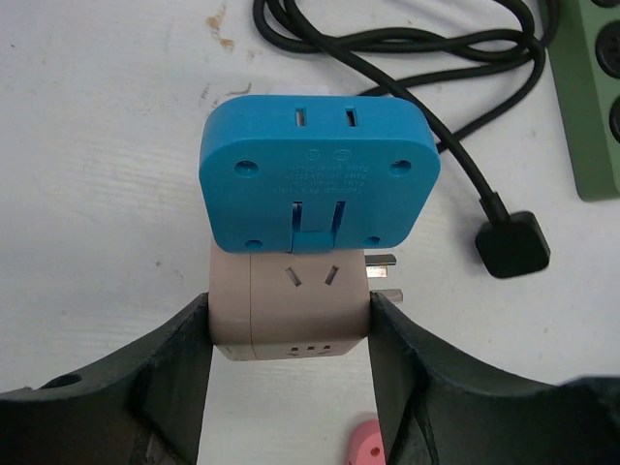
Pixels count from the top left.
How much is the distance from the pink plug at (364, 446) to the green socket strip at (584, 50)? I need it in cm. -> 27.7
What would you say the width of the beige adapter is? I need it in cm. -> 5.5
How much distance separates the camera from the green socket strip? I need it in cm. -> 23.4
